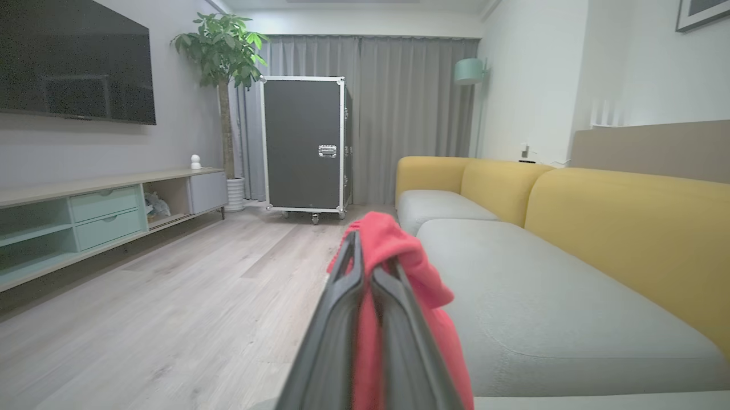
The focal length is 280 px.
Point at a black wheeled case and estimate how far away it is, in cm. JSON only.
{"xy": [301, 142], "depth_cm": 240.2}
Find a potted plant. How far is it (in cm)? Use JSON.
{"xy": [222, 35], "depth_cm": 238.5}
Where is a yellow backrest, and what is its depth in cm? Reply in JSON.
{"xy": [628, 227], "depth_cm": 90.1}
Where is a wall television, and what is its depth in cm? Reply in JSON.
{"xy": [73, 62], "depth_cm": 145.1}
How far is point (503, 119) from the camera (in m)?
2.52
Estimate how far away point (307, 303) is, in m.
1.32
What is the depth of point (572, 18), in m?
1.61
